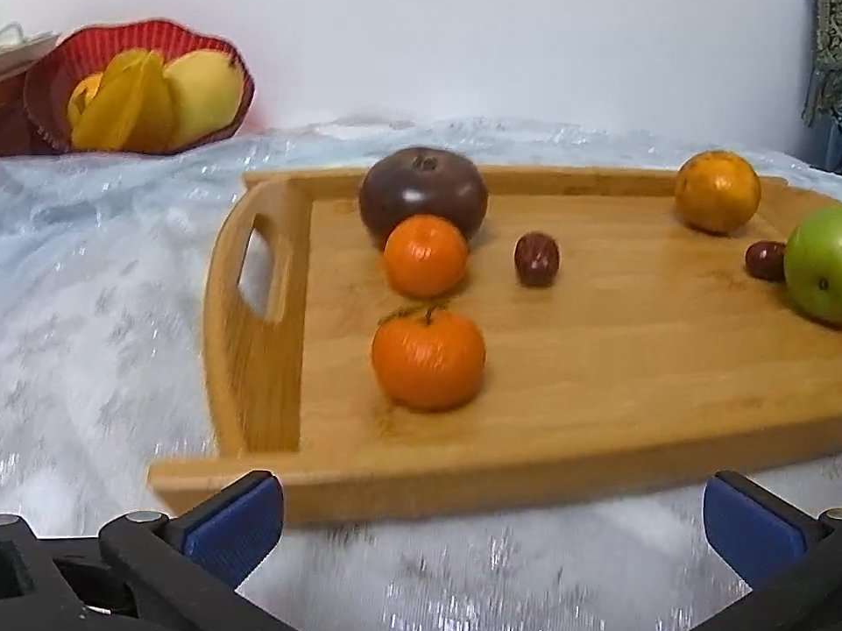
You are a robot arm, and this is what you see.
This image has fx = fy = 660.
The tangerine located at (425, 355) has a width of 39mm.
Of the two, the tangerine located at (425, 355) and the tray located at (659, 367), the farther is the tray.
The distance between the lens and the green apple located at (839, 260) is 273mm.
